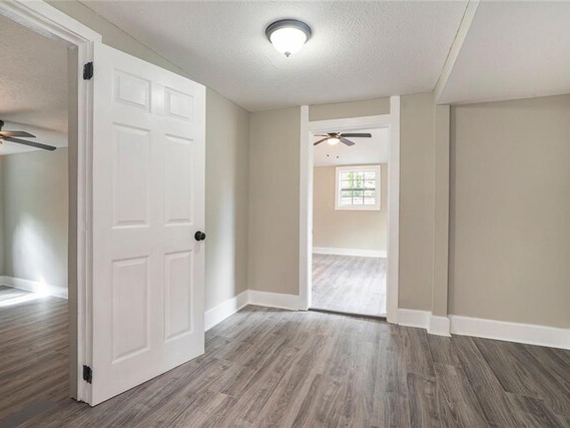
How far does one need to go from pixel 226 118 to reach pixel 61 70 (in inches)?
59.7

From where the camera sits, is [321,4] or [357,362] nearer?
[321,4]

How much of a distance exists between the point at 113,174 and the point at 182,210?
57cm

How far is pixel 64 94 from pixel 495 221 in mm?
4398

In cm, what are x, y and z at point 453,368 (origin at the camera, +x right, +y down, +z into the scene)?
(129, 119, 231)

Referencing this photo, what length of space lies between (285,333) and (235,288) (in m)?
0.90

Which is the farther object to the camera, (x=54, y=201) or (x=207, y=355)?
(x=54, y=201)

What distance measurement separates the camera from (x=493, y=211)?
2.90 meters

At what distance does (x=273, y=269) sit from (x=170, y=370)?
174 cm

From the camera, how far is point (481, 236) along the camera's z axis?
116 inches

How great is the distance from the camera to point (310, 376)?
2161 mm

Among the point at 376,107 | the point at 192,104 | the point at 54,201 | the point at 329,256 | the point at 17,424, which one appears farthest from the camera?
the point at 329,256

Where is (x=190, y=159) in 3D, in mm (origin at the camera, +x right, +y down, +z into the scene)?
(-751, -431, 2320)

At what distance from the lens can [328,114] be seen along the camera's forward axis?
3454 mm

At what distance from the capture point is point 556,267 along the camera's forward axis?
2.75 m

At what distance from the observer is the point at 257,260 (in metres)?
3.76

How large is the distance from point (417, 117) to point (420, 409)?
2.62m

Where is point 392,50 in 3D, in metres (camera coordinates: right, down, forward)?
(0.82, -1.25, 2.27)

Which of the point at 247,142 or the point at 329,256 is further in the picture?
the point at 329,256

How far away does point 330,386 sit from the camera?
2044 millimetres

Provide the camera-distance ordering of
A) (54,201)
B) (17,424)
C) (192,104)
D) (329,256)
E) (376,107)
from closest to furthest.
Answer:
(17,424), (192,104), (376,107), (54,201), (329,256)

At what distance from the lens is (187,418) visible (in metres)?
1.68

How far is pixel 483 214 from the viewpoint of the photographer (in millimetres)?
2924
